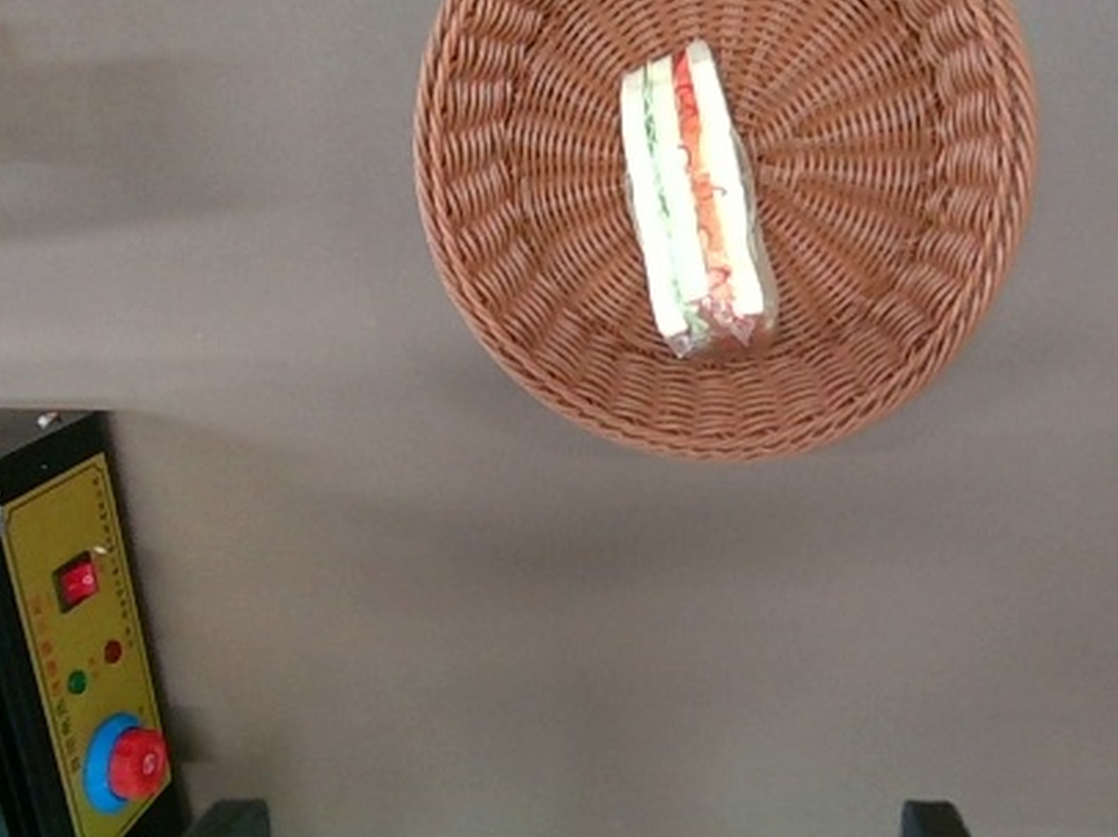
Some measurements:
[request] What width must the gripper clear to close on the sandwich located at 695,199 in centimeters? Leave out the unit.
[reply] 5.5
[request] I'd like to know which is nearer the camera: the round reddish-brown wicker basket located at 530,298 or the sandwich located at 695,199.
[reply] sandwich
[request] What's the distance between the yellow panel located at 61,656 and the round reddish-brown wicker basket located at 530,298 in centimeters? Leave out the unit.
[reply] 32.8
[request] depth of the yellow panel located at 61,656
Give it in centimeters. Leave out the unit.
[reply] 58.9
